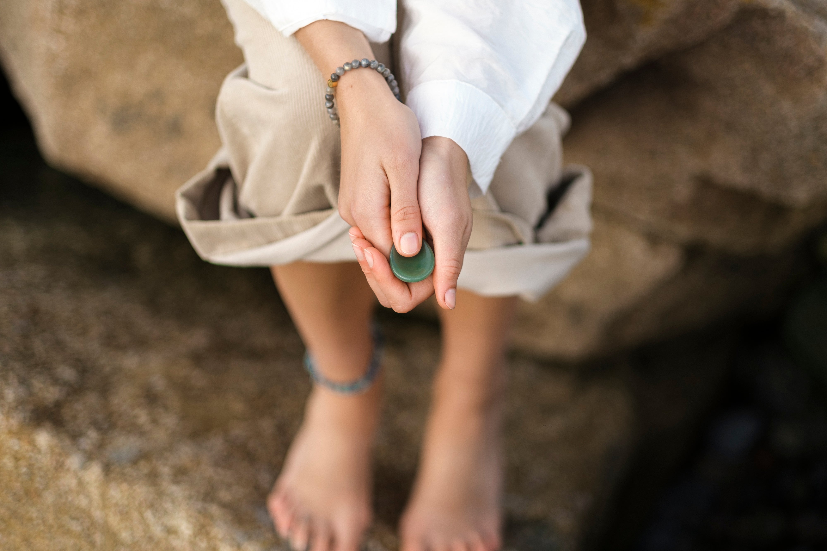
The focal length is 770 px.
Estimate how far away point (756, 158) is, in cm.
103.9
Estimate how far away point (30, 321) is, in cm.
109.1
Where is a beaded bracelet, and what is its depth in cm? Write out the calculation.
Location: (348, 68)
Edge pixels: (324, 97), (389, 68)
Apparent size = √((389 - 324)² + (97 - 68)²) = 71 px
Actual size ≈ 5.9 cm
Distance from the camera = focal length · actual size / apparent size = 770 · 5.9 / 71 = 64.0 cm
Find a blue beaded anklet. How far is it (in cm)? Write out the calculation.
Location: (359, 382)
Edge pixels: (316, 383), (381, 358)
Apparent size = √((381 - 316)² + (383 - 358)²) = 70 px
Actual size ≈ 8.8 cm
Distance from the camera = focal length · actual size / apparent size = 770 · 8.8 / 70 = 96.8 cm
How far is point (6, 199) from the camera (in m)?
1.353
